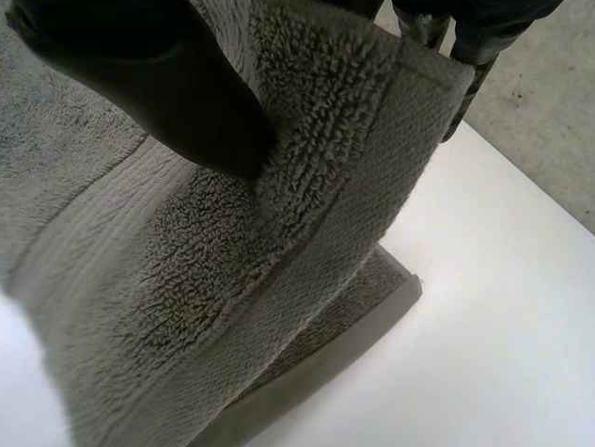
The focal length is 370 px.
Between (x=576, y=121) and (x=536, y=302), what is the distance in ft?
0.933

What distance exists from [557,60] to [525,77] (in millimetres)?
41

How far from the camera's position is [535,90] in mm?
540

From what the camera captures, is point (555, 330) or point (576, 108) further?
point (576, 108)

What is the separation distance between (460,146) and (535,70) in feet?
0.485

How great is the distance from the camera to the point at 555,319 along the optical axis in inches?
15.89

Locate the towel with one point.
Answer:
(232, 270)

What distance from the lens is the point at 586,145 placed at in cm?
51.7

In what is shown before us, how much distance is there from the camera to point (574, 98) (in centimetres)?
51.0

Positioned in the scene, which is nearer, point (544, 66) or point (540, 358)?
point (540, 358)

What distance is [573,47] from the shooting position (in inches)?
19.52

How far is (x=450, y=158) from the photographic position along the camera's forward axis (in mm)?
522

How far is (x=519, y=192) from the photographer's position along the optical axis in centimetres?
53.6

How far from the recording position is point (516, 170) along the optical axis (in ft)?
1.881

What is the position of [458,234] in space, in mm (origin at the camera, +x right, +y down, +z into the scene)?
(187, 13, 432)

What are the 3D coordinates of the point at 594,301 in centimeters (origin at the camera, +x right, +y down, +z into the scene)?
(35.5, 9.3, 44.3)
